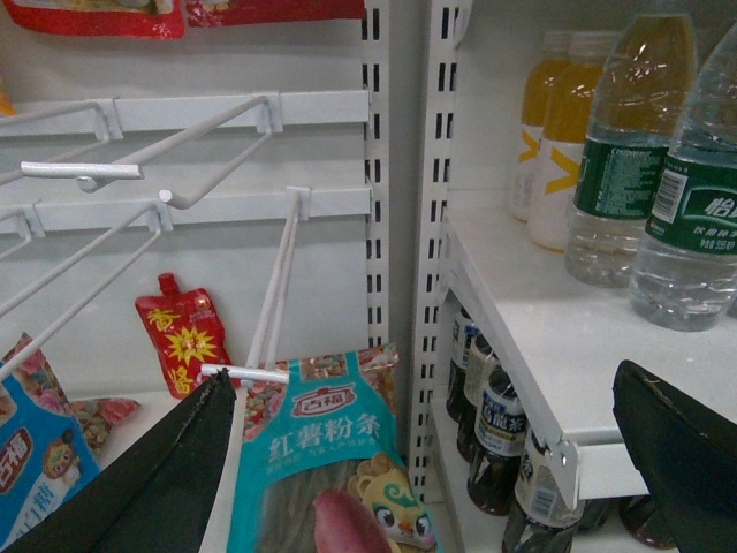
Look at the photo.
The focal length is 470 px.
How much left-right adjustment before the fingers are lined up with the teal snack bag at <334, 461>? 5.6 cm to the left
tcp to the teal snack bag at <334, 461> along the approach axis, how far 23.5 cm
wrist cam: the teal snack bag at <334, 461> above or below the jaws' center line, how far 31.4 cm down
